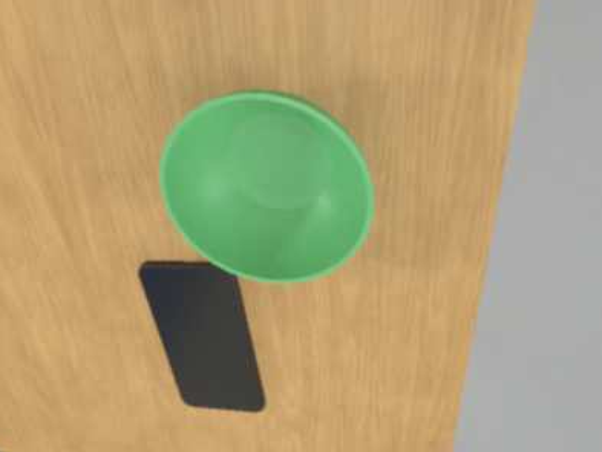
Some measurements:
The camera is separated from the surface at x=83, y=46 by 36.6 centimeters.
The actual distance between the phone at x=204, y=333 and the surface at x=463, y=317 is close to 18.4 centimeters.
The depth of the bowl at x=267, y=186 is 39.1 centimeters.
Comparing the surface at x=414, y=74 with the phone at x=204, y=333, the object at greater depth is the phone at x=204, y=333.
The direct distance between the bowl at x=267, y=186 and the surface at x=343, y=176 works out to 4.9 centimeters.
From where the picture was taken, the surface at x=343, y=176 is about 37.0 centimeters away.
